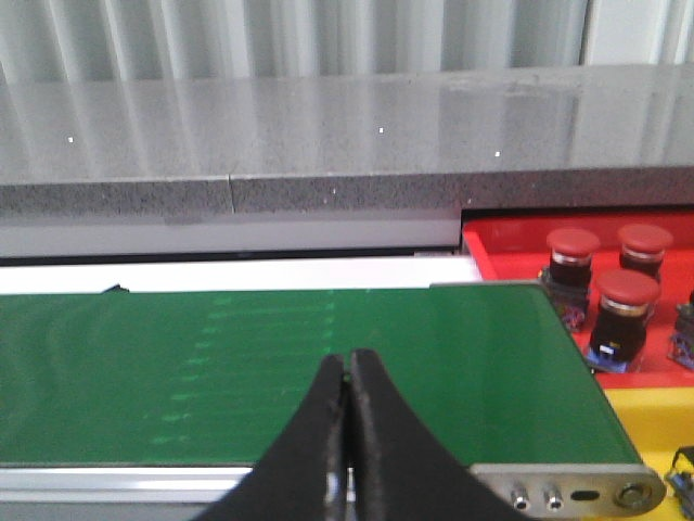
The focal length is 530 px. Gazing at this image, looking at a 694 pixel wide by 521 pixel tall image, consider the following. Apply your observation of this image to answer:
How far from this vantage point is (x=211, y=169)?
529mm

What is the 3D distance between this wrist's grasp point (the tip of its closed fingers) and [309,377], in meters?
0.174

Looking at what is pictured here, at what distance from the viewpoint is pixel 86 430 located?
258 millimetres

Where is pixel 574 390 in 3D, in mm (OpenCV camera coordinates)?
(115, 71, 270)

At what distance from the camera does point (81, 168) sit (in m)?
0.550

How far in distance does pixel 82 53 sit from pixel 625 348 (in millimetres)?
990

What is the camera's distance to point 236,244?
0.557 meters

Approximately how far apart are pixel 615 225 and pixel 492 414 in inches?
13.50

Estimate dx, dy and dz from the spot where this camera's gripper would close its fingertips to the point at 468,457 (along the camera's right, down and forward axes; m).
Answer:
(0.052, 0.059, 0.118)

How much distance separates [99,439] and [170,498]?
0.150 ft

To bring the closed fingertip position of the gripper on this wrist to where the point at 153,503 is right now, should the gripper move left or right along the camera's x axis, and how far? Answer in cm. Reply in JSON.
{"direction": "left", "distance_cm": 8.8}

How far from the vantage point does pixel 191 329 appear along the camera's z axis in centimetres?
32.9

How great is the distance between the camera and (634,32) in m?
0.953

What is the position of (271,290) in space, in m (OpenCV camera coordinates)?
(-0.049, 0.029, 0.366)

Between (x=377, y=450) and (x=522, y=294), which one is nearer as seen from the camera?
(x=377, y=450)

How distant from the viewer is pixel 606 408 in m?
0.258

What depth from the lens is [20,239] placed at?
0.559 metres

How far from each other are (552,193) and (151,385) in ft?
1.272

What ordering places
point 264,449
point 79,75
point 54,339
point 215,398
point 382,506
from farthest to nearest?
point 79,75
point 54,339
point 215,398
point 264,449
point 382,506

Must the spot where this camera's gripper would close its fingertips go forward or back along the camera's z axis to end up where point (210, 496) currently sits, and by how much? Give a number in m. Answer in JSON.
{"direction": "forward", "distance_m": 0.122}

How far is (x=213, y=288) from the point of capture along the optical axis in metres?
0.510

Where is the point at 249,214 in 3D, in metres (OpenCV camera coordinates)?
(-0.093, -0.033, 0.528)

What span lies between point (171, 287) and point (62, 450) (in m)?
0.278

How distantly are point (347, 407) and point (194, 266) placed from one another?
1.598 ft

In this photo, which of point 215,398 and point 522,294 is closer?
point 215,398

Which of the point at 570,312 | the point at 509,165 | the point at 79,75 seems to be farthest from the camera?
the point at 79,75

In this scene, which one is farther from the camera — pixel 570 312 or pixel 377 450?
pixel 570 312
